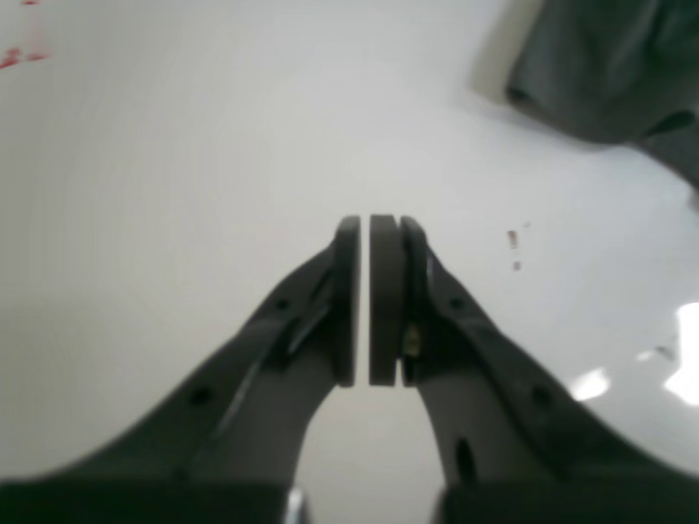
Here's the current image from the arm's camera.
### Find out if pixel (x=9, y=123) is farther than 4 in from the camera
yes

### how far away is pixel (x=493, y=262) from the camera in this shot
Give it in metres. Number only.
0.213

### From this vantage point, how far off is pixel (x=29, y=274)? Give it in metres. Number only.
0.204

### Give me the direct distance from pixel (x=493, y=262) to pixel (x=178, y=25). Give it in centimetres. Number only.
20.7

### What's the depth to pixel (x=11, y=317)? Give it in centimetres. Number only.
20.3

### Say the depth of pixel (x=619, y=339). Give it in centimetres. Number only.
22.0

